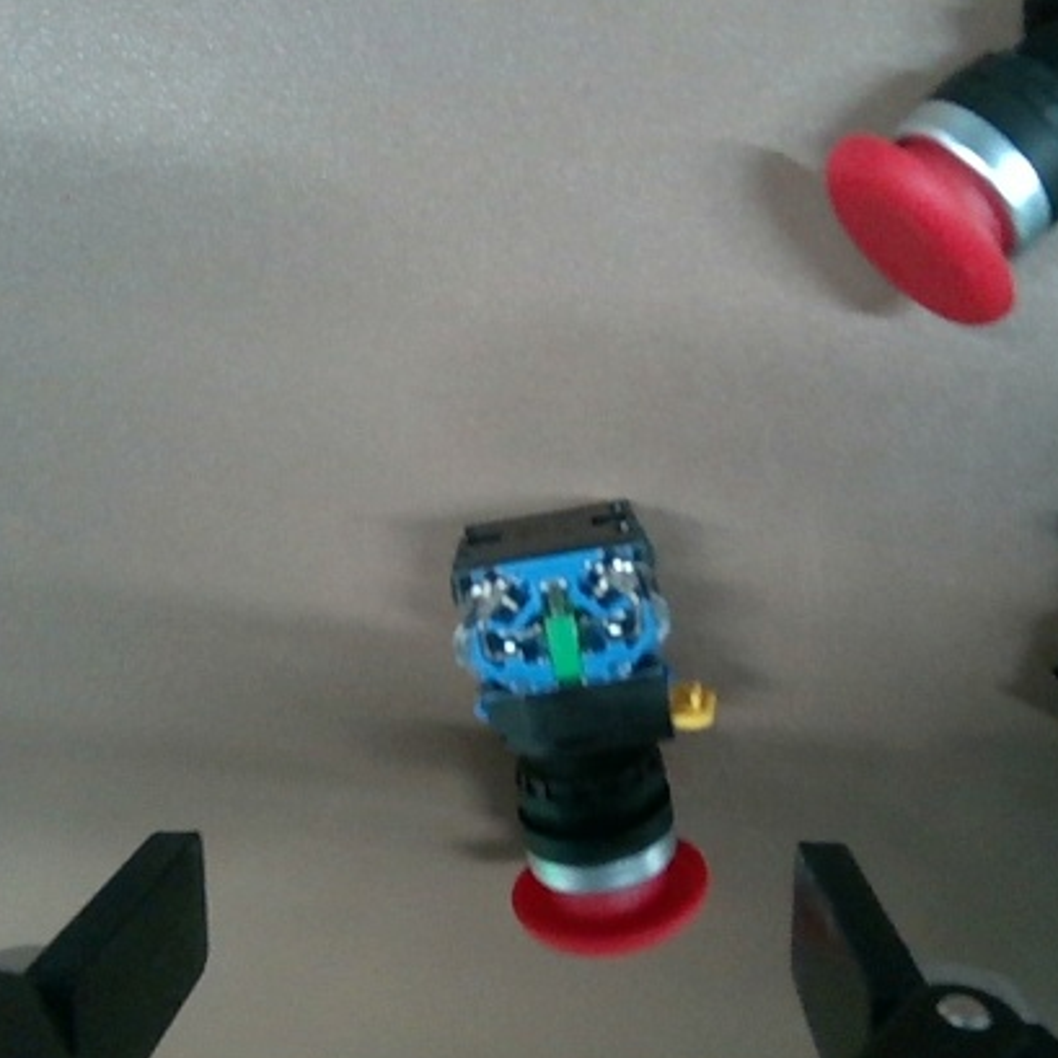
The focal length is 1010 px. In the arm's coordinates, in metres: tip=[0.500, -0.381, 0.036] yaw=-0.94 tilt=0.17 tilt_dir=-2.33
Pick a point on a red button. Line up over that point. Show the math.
Red button: pixel (580, 723)
Spot straight below the gripper: (508, 760)
Offset right in the picture ≈ 0.014 m
Offset up in the picture ≈ 0.024 m
Picture right, in the arm's axes = (cos(yaw), sin(yaw)) = (cos(-0.94), sin(-0.94)) = (0.590, -0.808)
Picture up, in the arm's axes = (-sin(yaw), cos(yaw)) = (0.808, 0.590)
Move = offset right × picture right + offset up × picture up = 0.014 × (0.590, -0.808) + 0.024 × (0.808, 0.590) = (0.028, 0.003) m
New position = tip + move = (0.500, -0.381) + (0.028, 0.003) = (0.528, -0.378) m
Length of the move = √(0.028² + 0.003²) = 0.028 m
Already lined up (within 0.02 m)? 0.028 ≥ 0.02, so no
